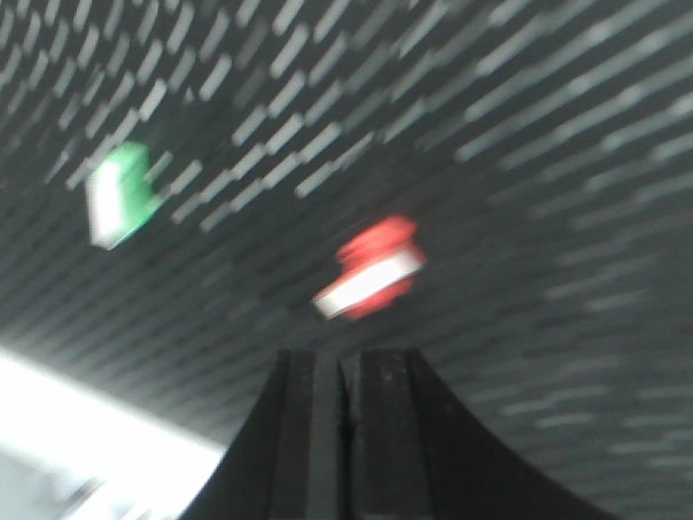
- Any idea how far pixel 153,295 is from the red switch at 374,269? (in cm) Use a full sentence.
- Going straight from pixel 153,295 to the red switch at 374,269 covers 12.8 cm.
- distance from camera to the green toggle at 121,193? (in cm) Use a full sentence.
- Along the camera's viewing axis, the green toggle at 121,193 is 27.9 cm out.
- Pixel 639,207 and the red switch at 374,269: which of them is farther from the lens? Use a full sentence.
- From the camera's viewpoint, the farther of pixel 639,207 and the red switch at 374,269 is the red switch at 374,269.
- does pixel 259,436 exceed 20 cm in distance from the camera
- no
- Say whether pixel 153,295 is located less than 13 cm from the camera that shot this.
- no
